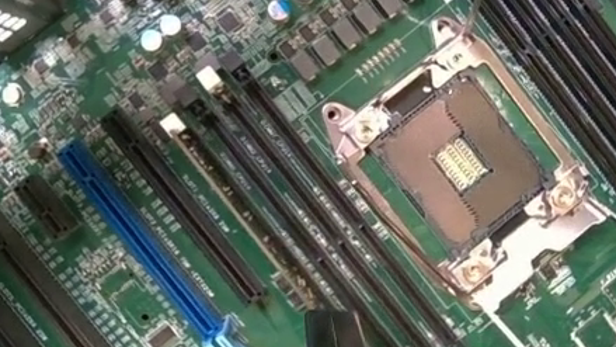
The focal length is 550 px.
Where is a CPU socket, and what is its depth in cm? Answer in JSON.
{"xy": [460, 148], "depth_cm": 22.2}
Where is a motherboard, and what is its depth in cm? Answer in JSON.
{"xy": [111, 269], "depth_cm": 21.5}
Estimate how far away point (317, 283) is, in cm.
21.8
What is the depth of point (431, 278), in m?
0.219
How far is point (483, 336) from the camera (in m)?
0.222
